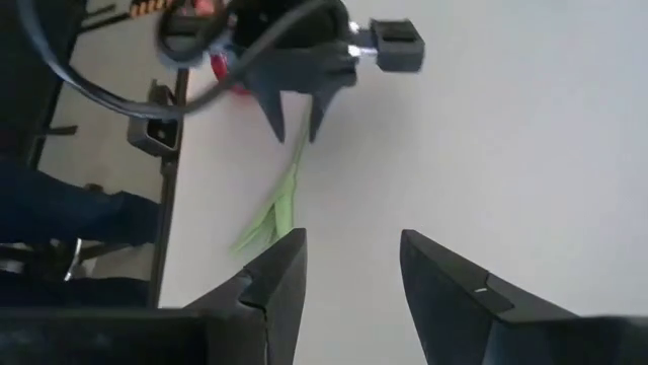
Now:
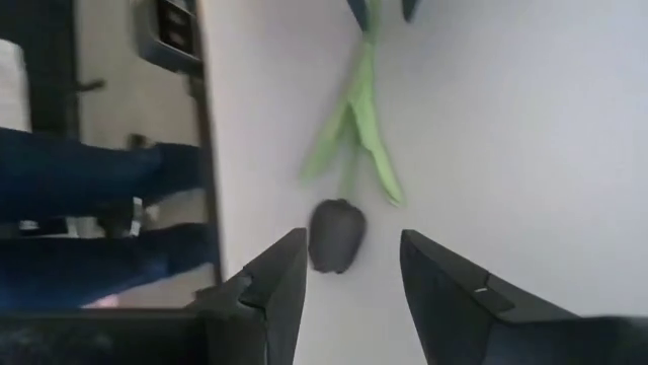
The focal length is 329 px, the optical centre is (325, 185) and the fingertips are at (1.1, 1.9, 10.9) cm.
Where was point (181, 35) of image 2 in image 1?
[165, 132]
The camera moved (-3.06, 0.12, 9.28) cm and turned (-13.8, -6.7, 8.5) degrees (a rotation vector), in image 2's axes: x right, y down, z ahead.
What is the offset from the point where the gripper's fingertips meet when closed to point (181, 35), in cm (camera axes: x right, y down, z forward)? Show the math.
Match in image 1: (165, 132)
Lens distortion: small
Corrected for the turn = (165, 132) rotated by (13.8, 6.7, -8.5) degrees = (190, 74)
Shift in y = 74 - 35 = 39 px
Pixels from centre = 74 - 185 = -111 px
Depth = (focal length · move down - pixels from centre · move ahead) / shift = (329 · 0.12 - (-111) · 9.28) / 39 = (39.48 - (-1030.08)) / 39 = 1069.56 / 39 = 27.4 cm
Right of the camera = (x - centre x) · depth / focal length = (181 - 325) · 27.4 / 329 = -12.0 cm
Down from the camera = (y - centre y) · depth / focal length = (35 - 185) · 27.4 / 329 = -12.5 cm
From the fingertips = (right, down, depth) - fingertips = (-12.0, -12.5, 27.4) - (1.1, 1.9, 10.9) = (-13.1, -14.4, 16.5) cm
Between the fingers? no
